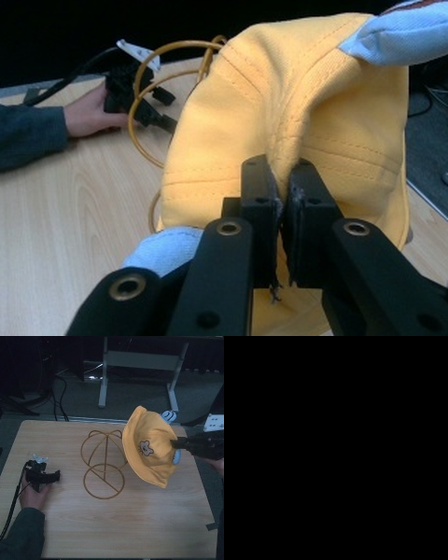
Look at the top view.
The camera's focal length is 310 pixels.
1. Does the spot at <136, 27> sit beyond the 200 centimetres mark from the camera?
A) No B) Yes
A)
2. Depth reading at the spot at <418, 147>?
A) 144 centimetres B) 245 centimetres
A)
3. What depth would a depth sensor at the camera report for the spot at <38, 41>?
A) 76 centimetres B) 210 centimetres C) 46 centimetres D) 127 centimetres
D)
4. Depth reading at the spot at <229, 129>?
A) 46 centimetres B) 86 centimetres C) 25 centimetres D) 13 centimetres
D)
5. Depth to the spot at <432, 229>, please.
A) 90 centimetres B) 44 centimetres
B)
